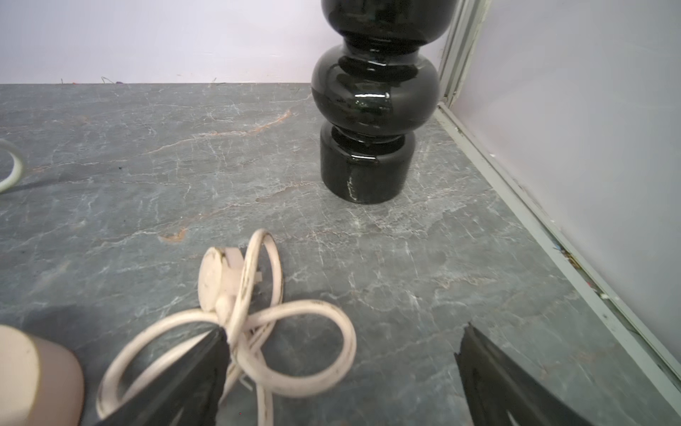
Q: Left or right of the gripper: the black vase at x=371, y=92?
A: right
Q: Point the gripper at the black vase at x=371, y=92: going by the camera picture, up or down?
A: up
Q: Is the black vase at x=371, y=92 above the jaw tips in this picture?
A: yes
